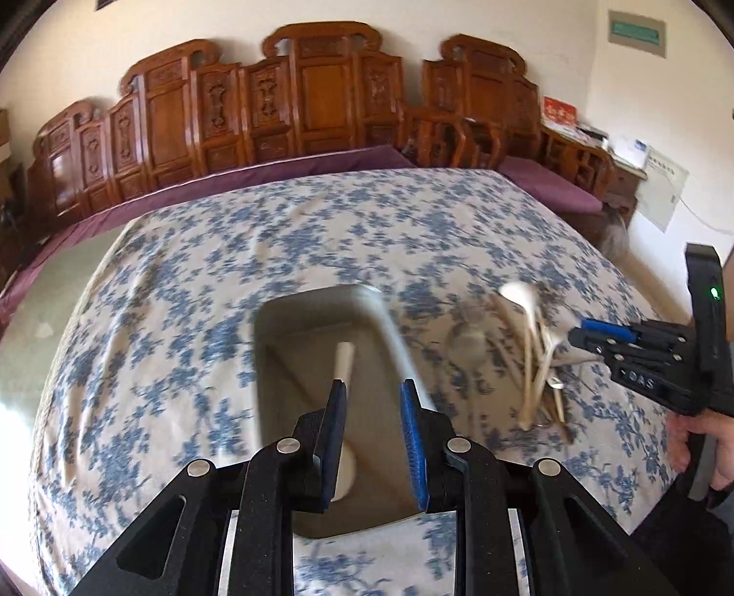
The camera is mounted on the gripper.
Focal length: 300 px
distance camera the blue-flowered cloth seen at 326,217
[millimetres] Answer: 501 millimeters, roughly.
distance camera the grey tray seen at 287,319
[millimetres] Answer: I'd say 290 millimeters.
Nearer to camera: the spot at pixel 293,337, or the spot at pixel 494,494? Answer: Should be the spot at pixel 494,494.
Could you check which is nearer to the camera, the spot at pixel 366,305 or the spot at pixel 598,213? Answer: The spot at pixel 366,305 is nearer the lens.
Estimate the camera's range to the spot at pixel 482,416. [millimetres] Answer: Somewhere near 241 millimeters.
